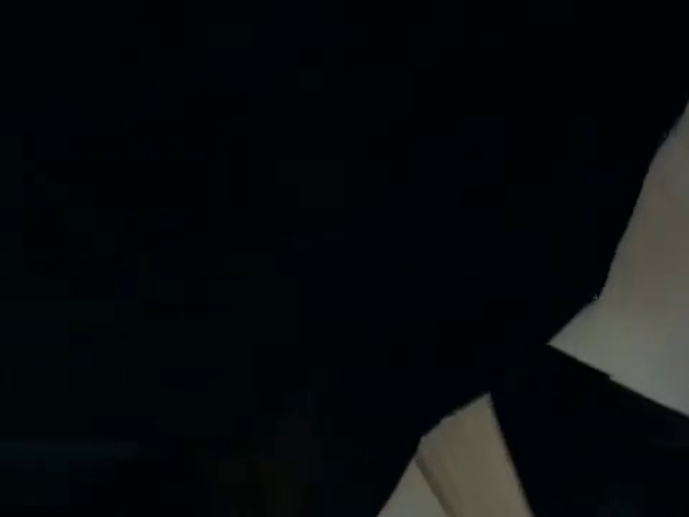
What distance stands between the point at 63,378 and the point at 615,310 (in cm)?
21.1

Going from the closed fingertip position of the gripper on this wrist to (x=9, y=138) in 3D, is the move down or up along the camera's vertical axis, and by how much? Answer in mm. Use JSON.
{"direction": "up", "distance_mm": 64}

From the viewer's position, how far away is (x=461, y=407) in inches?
6.62

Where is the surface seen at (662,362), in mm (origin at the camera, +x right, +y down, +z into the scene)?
(104, 34, 144)

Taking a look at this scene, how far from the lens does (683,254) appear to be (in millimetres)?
136

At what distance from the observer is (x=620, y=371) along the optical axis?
0.149 m

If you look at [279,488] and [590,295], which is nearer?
[279,488]

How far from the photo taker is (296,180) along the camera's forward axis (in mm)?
164

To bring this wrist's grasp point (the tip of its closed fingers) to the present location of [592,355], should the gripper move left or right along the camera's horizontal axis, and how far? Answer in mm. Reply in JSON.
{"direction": "right", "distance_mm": 67}

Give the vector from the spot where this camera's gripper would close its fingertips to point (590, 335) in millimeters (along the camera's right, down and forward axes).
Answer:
(66, 6, 41)

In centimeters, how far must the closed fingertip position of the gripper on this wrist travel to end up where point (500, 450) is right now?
9.0

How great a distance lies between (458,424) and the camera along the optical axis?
0.569 feet

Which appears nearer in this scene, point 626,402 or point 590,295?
point 626,402

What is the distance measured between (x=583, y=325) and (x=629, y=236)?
32 millimetres

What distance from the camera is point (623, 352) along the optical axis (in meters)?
0.147

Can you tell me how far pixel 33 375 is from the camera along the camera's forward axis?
19.5 centimetres

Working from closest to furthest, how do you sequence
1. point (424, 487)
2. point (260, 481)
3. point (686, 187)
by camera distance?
point (260, 481), point (686, 187), point (424, 487)

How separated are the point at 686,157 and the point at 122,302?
20.2 cm

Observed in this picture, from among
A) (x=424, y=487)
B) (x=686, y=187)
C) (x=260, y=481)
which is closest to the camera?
(x=260, y=481)

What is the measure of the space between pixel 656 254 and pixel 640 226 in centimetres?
1.0

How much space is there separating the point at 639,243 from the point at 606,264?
0.012 meters

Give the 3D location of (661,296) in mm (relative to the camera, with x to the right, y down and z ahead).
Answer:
(100, 12, 140)

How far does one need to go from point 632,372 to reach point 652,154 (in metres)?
0.071

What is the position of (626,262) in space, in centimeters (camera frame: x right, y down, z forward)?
(9.0, 0.1, 14.2)

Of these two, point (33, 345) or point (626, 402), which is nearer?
point (626, 402)

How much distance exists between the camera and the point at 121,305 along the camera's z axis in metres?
0.187

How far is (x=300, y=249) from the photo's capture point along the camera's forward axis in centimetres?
16.9
